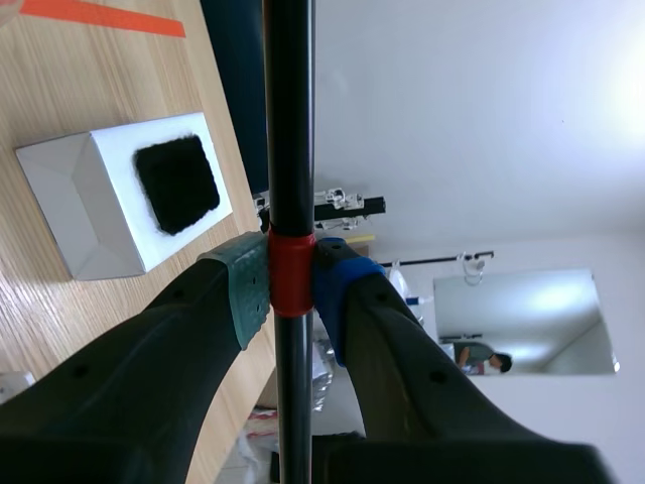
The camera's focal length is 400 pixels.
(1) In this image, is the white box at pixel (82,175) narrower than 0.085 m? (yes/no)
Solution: No.
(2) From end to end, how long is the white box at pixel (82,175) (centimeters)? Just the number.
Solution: 17
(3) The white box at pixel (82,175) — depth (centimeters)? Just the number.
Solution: 29
